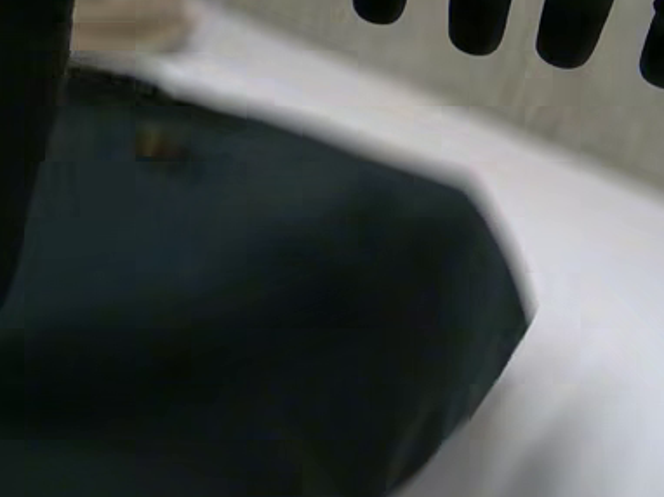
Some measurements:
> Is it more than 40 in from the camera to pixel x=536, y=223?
no
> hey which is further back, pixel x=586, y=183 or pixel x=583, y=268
pixel x=586, y=183
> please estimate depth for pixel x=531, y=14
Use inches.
24.4
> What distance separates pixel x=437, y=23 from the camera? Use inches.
26.6
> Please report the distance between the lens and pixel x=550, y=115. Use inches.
24.8
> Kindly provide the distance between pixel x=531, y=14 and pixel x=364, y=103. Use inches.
6.6
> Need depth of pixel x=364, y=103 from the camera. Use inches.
25.6
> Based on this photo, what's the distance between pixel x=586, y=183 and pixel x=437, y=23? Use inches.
8.5
